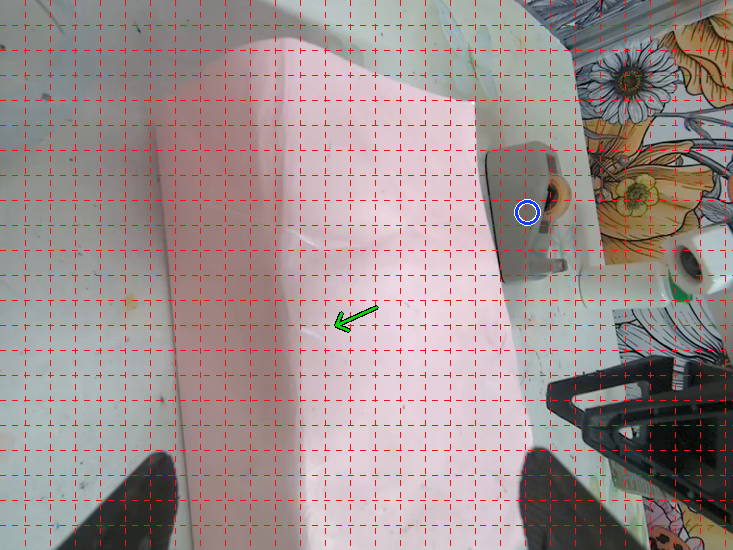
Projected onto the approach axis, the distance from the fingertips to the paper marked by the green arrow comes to 56 millimeters.
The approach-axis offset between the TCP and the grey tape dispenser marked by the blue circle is 288 millimeters.
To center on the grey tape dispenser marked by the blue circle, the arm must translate right.
